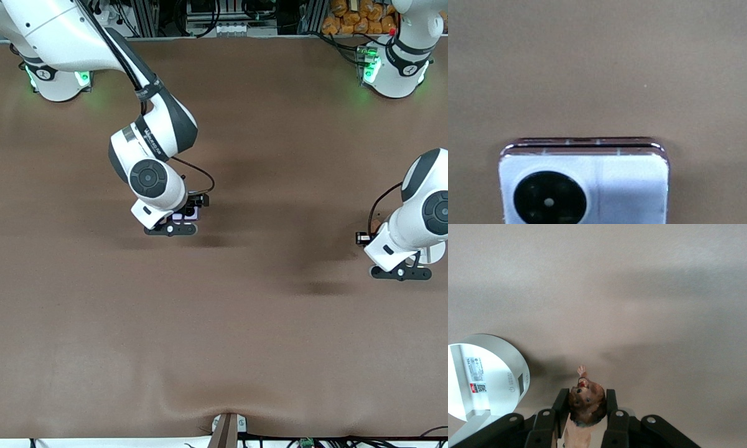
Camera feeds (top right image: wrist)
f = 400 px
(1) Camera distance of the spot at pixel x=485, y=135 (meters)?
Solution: Looks like 0.180 meters.
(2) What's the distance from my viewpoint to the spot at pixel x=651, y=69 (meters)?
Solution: It's about 0.165 meters away.
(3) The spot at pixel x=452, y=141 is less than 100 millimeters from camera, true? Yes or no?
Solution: no
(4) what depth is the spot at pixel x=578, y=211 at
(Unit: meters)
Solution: 0.173 meters, roughly.
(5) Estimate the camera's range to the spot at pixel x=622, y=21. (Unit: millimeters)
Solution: I'd say 158 millimeters.
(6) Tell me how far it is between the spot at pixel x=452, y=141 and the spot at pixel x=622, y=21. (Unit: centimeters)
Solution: Around 9.4 centimeters.
